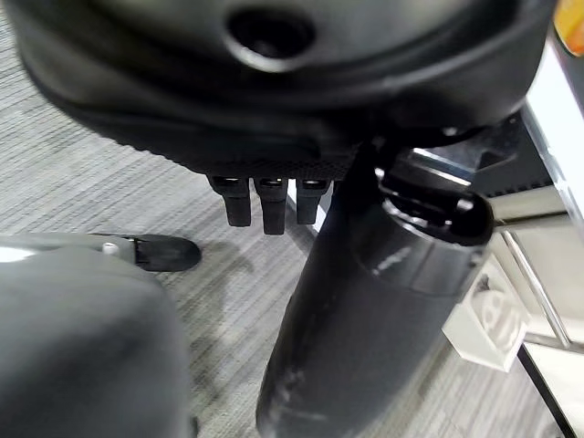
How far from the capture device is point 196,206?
622 millimetres

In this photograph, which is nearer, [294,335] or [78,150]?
[294,335]

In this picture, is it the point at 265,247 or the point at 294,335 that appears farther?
the point at 265,247

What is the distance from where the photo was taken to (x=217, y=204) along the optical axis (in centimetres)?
64.2

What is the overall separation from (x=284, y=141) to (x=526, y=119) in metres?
0.304

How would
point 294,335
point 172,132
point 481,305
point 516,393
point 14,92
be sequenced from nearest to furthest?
point 172,132 → point 294,335 → point 14,92 → point 481,305 → point 516,393

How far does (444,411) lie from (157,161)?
1087 mm

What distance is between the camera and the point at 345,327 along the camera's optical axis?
71 mm

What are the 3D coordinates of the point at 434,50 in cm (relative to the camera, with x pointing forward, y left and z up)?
(4.7, -2.2, 3.0)

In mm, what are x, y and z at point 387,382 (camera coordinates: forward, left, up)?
(77, -22, -42)

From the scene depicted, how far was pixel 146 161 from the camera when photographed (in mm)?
588

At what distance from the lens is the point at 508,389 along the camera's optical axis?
3.438 feet

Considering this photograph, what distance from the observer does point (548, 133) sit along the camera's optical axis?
0.269m

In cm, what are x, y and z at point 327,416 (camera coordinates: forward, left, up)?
(8.5, -0.6, -5.6)

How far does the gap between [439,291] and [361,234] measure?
2.1cm

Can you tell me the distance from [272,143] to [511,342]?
107.1 centimetres

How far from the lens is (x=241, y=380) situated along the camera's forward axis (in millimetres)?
629

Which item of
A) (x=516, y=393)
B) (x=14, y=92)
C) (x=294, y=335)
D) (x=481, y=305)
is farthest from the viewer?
(x=516, y=393)

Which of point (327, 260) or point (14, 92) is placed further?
point (14, 92)

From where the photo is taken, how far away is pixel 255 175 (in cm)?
9.1

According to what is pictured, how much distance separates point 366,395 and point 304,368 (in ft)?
0.062

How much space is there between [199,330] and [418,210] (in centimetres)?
63.4

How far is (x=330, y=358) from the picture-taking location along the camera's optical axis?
77 millimetres
